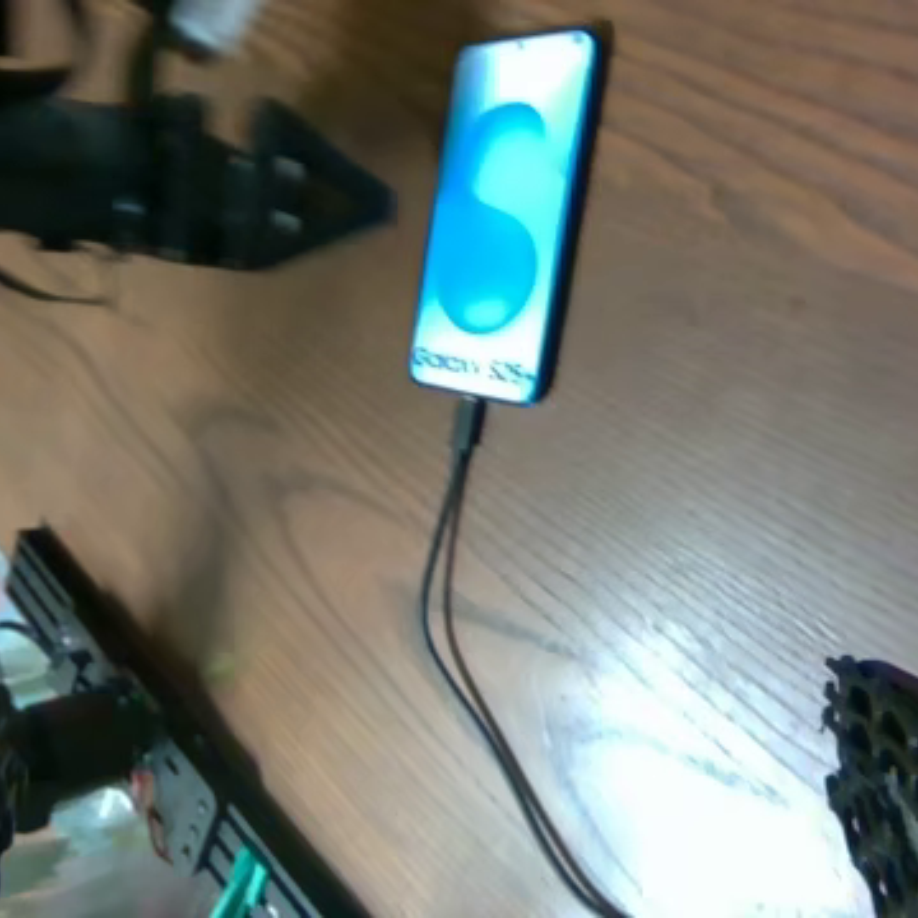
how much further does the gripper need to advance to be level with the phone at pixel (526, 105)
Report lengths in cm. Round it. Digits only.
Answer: 31
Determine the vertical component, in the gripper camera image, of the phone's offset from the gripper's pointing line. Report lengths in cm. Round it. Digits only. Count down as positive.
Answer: -6
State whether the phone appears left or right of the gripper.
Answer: right
